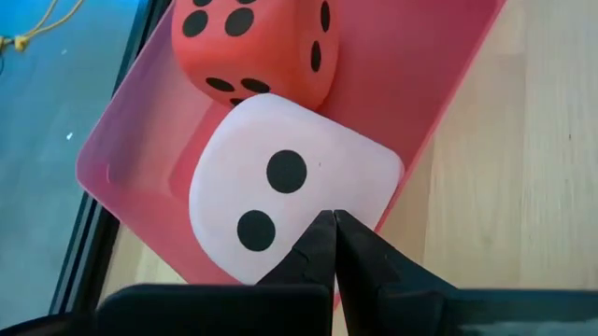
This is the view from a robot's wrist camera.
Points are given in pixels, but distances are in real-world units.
distance between the spot at pixel (64, 98) and the spot at pixel (527, 260) - 223.1 centimeters
range the spot at pixel (0, 182) to the spot at pixel (388, 221) - 239.4 centimeters
nearer the camera, the spot at pixel (0, 182) or the spot at pixel (388, 221) - the spot at pixel (388, 221)
camera range to the spot at pixel (64, 98) - 174.3 centimeters
the spot at pixel (465, 34) distance from viewpoint - 19.9 centimeters
camera range to the spot at pixel (78, 145) - 162.0 centimeters
the spot at pixel (527, 260) vs the spot at pixel (149, 219) nearer - the spot at pixel (527, 260)
